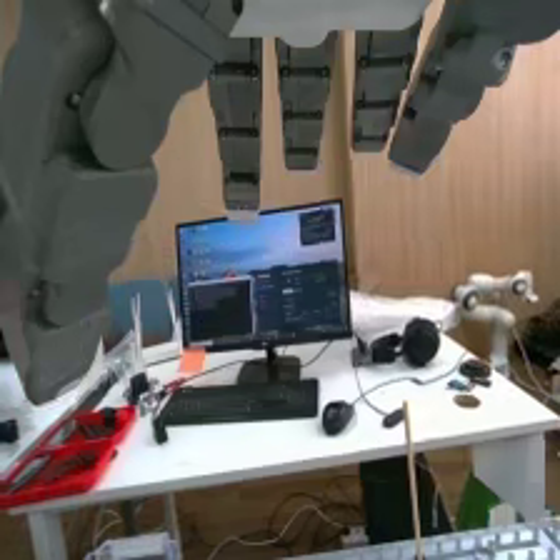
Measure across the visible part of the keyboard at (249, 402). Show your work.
True size ≈ 42.9 cm
Edges: (163, 408), (315, 398)
Apparent size = √((315 − 163)² + (408 − 398)²) = 152 px
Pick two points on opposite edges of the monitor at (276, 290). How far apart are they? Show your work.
True size ≈ 53.9 cm
Edges: (180, 297), (347, 286)
Apparent size = √((347 − 180)² + (297 − 286)²) = 167 px
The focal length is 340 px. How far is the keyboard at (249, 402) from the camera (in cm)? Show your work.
Depth = focal length × true size / apparent size = 340 × 42.9 / 152 = 96.0 cm
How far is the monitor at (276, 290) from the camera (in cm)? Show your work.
Depth = focal length × true size / apparent size = 340 × 53.9 / 167 = 109.7 cm
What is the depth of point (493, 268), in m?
2.704
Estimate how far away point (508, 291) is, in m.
2.549
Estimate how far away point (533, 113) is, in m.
2.603
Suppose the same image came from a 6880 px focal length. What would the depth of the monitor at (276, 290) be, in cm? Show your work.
Depth = focal length × true size / apparent size = 6880 × 53.9 / 167 = 2220.6 cm
